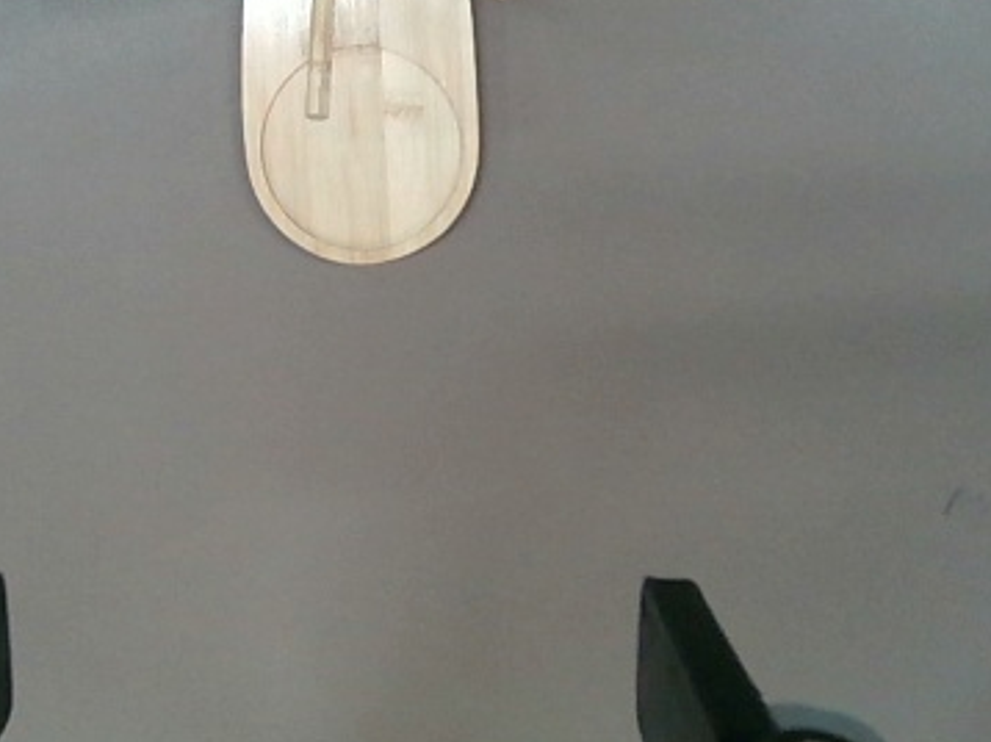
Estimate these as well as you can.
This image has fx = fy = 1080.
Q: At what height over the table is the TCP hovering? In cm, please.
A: 46.0 cm.
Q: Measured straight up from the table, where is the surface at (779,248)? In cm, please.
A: 0.0 cm.
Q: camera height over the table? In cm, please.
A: 60.9 cm.
